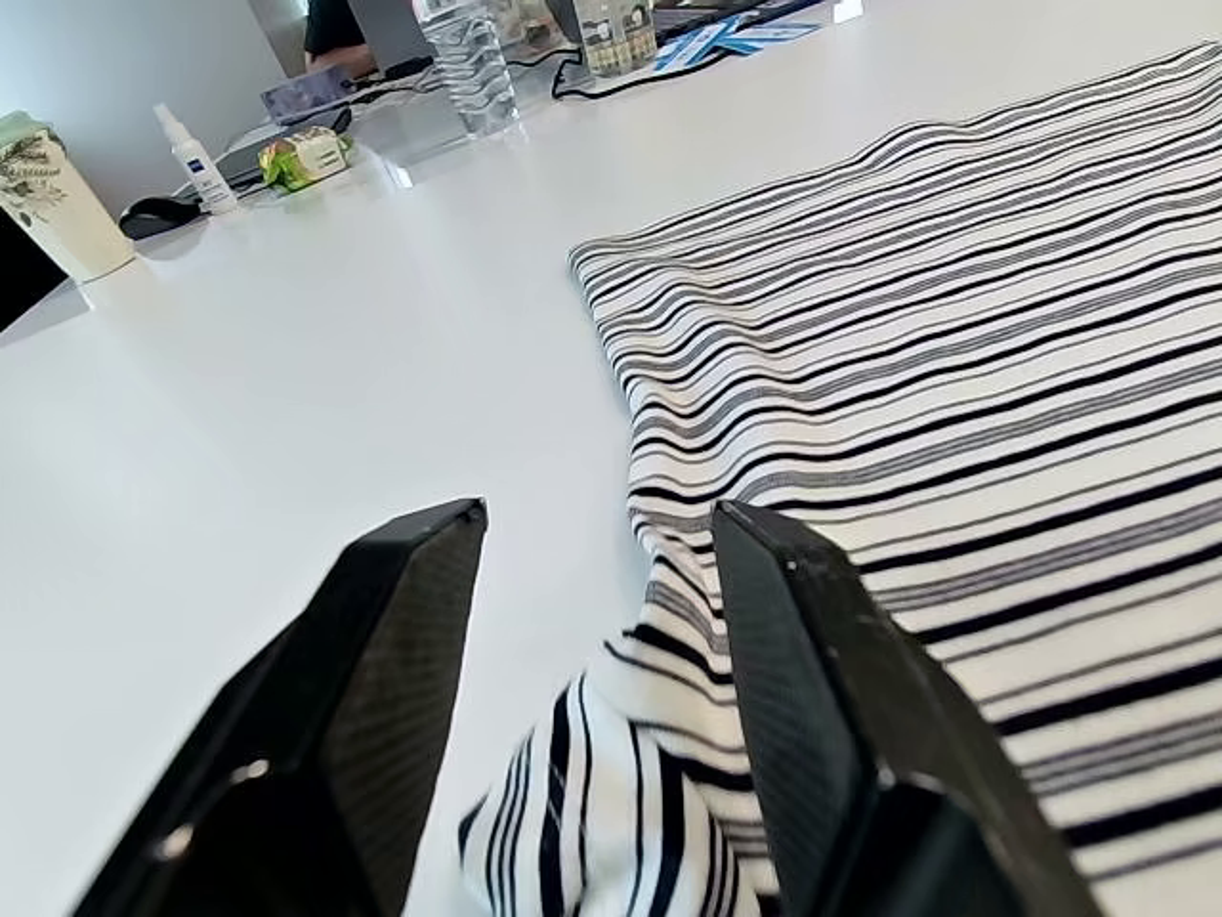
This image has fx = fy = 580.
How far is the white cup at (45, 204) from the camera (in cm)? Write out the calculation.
Real span ≈ 8.1 cm
Edge pixels: (17, 224), (83, 178)
Span in pixels = √((83 − 17)² + (224 − 178)²) = 80 px
Distance from the camera = focal length × real span / span in pixels = 580 × 8.1 / 80 = 58.7 cm
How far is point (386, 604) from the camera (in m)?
0.065
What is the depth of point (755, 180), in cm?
34.8
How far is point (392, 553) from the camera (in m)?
0.072
